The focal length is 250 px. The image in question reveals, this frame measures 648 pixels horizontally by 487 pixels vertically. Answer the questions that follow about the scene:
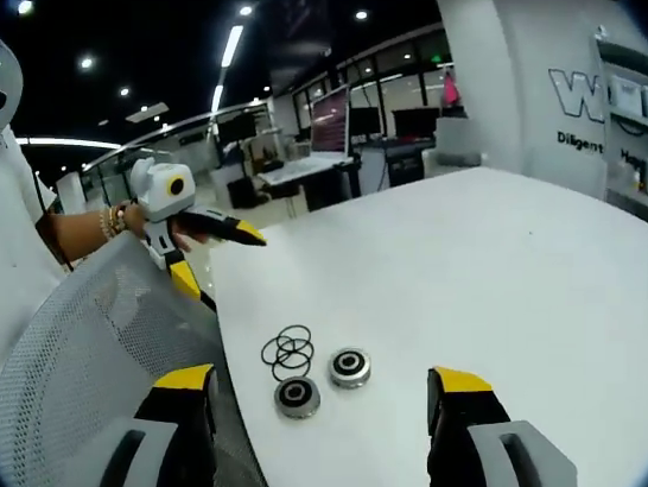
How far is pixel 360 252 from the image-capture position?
1.497 ft

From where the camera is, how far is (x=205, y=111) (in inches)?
173.70

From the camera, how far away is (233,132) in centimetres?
325.2

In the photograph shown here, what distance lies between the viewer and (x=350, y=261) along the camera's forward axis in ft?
1.42

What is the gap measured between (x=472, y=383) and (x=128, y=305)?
0.34m

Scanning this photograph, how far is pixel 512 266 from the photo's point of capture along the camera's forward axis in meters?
0.33

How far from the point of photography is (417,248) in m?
0.43

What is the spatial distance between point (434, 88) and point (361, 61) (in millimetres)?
1623

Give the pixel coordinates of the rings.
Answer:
[288,350]

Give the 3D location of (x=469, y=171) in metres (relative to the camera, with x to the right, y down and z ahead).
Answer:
(0.621, -0.309, 0.913)

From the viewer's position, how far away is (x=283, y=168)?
925 mm

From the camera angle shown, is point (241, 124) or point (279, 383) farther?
point (241, 124)

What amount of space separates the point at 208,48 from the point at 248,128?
1.42 metres

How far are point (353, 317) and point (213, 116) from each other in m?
5.57

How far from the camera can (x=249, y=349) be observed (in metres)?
0.28

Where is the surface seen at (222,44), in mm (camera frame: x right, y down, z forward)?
(-1376, -2714, 2405)

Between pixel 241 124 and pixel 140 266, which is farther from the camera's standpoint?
pixel 241 124

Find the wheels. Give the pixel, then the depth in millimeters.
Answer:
(351, 366), 219 millimeters
